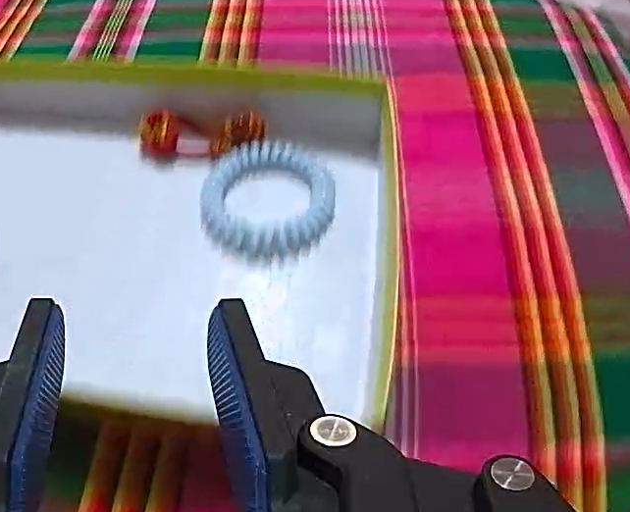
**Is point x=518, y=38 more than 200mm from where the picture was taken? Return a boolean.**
True

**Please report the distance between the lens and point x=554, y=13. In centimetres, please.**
Around 33.9cm.

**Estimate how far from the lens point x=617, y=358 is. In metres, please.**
Around 0.210m.

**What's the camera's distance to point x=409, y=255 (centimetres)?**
Around 23.5cm.

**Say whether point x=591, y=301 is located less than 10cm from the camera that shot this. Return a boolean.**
False

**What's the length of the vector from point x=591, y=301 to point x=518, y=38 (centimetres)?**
Around 16.9cm.

